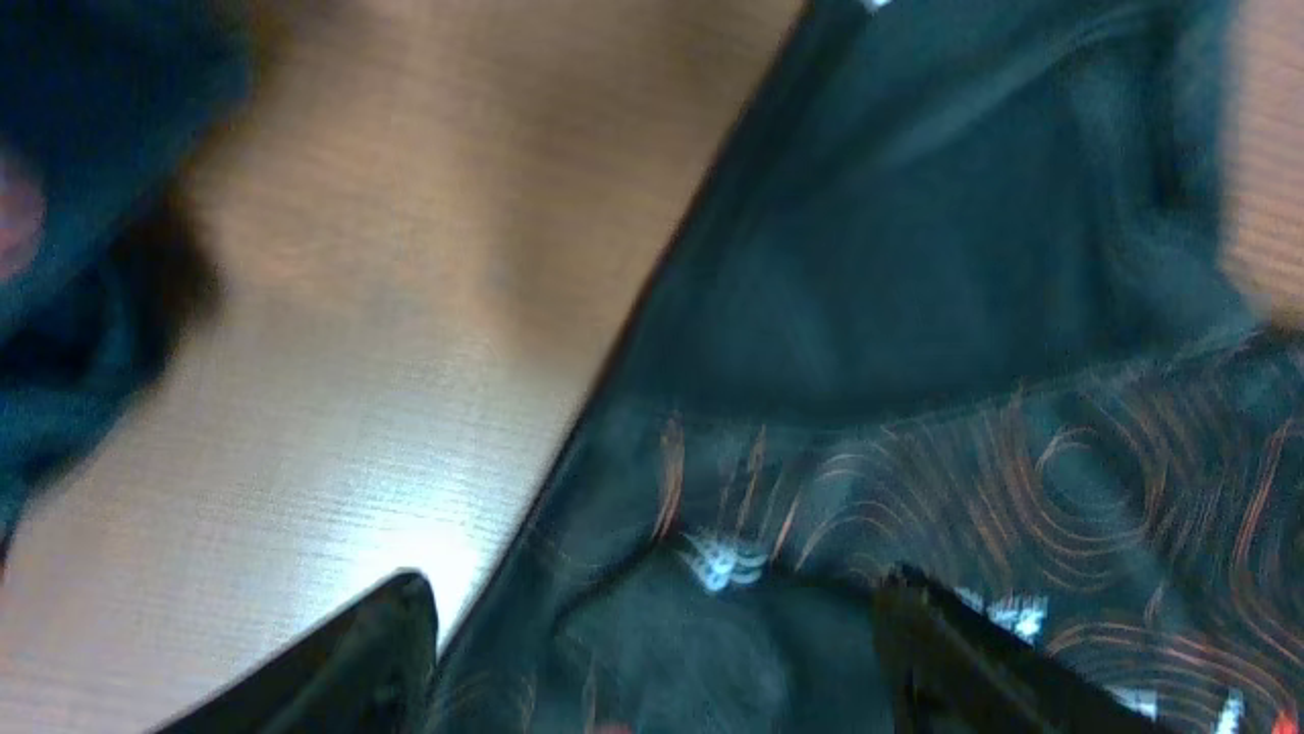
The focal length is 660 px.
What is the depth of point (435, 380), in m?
0.202
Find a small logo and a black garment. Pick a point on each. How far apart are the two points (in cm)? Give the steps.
Small logo: pixel (726, 561), depth ≈ 22.1 cm
Black garment: pixel (944, 378), depth ≈ 23.0 cm
Gap in the image plane ≈ 9.8 cm
Depth gap = 23.0 - 22.1 = 0.9 cm
Distance = √(gap in the image plane² + depth gap²) = √(9.8² + 0.9²) = 9.8 cm
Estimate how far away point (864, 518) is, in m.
0.229
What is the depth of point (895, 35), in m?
0.218
